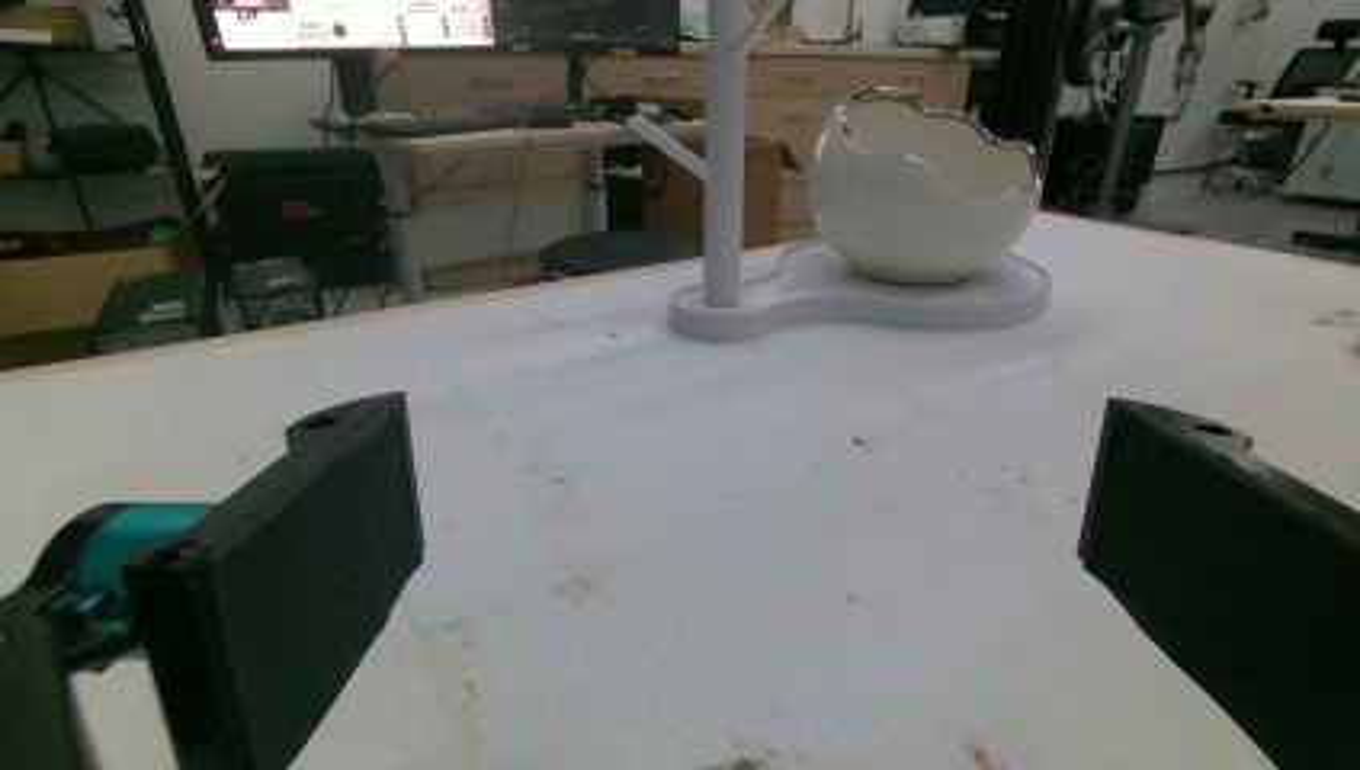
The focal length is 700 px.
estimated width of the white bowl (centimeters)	12.3
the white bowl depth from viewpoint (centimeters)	36.7
